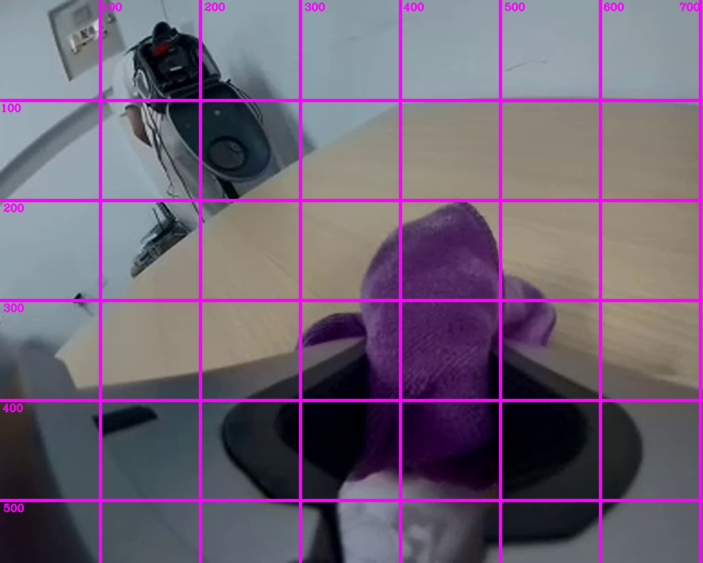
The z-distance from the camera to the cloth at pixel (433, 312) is 87 millimeters.
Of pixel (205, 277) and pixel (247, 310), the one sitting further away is pixel (205, 277).
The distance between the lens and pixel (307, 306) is 256 millimeters.
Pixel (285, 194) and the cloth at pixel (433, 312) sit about 440 millimeters from each other.
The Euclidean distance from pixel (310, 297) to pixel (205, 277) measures 195 millimeters.
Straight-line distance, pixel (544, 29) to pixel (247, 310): 650 millimeters.
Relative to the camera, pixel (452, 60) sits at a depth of 464 millimeters.
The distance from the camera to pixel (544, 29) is 277 millimeters.
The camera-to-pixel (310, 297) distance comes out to 262 millimeters.
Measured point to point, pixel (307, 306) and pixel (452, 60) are 616 millimeters apart.
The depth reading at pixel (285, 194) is 472 millimeters.
